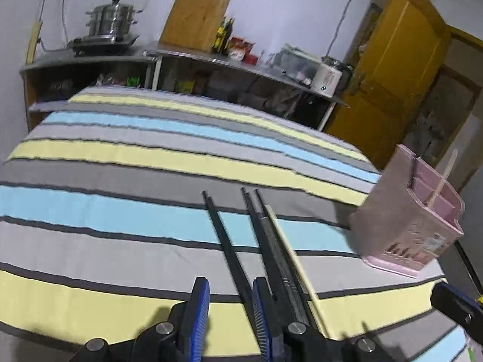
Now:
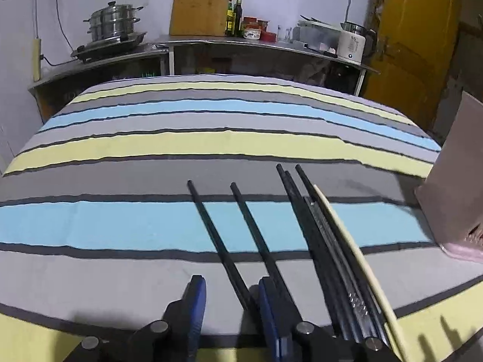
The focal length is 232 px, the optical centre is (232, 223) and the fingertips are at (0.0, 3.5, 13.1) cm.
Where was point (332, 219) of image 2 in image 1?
[276, 230]
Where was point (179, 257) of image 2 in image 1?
[173, 243]
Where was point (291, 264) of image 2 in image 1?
[245, 255]
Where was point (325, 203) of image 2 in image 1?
[273, 218]
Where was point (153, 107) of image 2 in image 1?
[148, 123]
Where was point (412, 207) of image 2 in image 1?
[343, 228]
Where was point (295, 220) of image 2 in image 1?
[251, 227]
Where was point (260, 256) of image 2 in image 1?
[221, 247]
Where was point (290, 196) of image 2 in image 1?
[248, 211]
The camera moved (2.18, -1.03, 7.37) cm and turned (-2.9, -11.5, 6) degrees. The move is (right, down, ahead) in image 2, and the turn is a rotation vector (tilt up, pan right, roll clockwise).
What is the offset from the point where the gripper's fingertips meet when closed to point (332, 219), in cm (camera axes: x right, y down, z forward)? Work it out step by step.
Match in image 1: (276, 230)
Lens distortion: small
With the camera's turn undone = (276, 230) rotated by (2.9, 11.5, -6) degrees = (327, 211)
Disparity in y = 211 - 219 = -8 px, too small to triangulate
Estimated depth ≈ 16.5 cm
Right of the camera ≈ 7.6 cm
Down from the camera ≈ -0.3 cm
From the fingertips = (right, down, depth) - fingertips = (7.6, -0.3, 16.5) - (0.0, 3.5, 13.1) = (7.6, -3.8, 3.4) cm
Would the fingertips close on that exact spot? no
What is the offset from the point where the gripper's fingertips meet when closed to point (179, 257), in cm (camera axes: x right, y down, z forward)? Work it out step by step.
Match in image 1: (173, 243)
Lens distortion: small
With the camera's turn undone = (173, 243) rotated by (2.9, 11.5, -6) degrees = (223, 234)
Disparity in x = 223 - 179 = 44 px
Pixels from centre = 223 - 232 = -9 px
Depth = (focal length · move right - pixels from centre · move ahead) / disparity = (232 · 2.18 - (-9) · 7.37) / 44 = (505.76 - (-66.33)) / 44 = 572.09 / 44 = 13.0 cm
Right of the camera ≈ -3.1 cm
Down from the camera ≈ 2.0 cm
From the fingertips = (right, down, depth) - fingertips = (-3.1, 2.0, 13.0) - (0.0, 3.5, 13.1) = (-3.1, -1.5, -0.1) cm
Would the fingertips close on that exact spot? maybe
